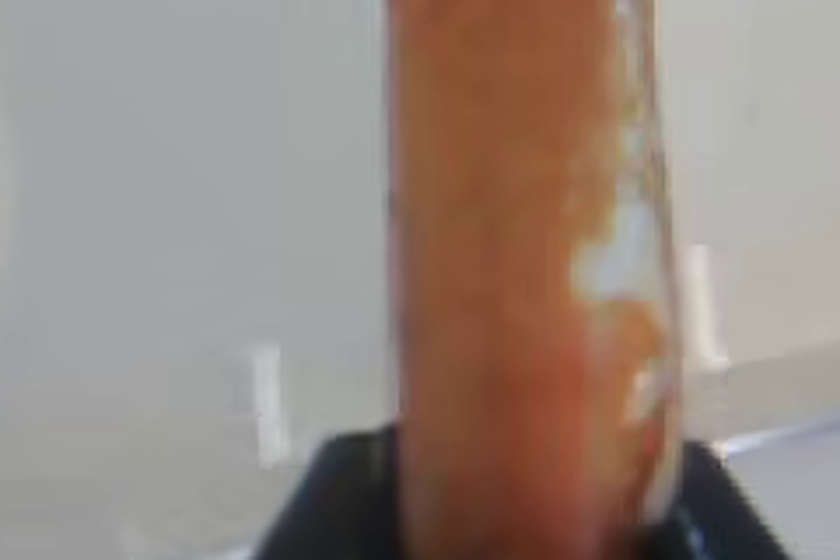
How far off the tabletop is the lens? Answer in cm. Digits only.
30.1

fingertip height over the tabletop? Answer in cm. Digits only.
19.1

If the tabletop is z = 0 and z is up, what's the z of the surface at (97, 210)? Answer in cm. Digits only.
0.0

